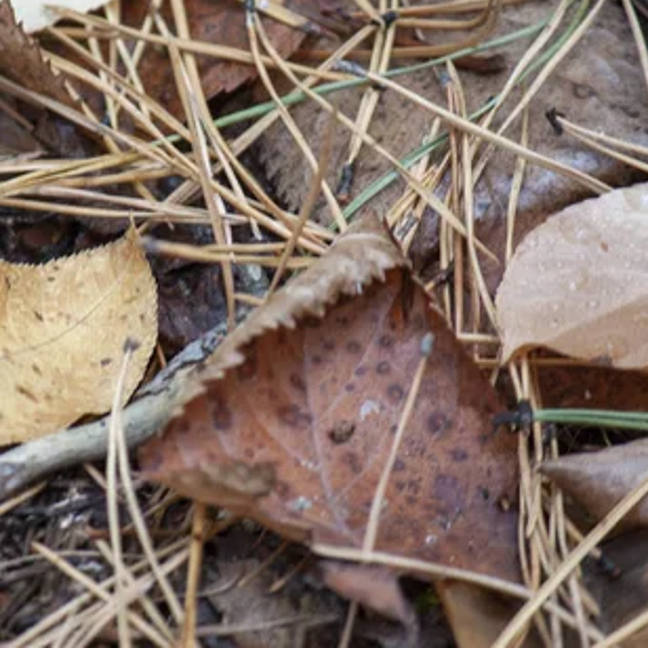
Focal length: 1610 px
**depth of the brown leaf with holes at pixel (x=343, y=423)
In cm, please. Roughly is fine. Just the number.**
26

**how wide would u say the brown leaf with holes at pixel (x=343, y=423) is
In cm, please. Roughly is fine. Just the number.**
5

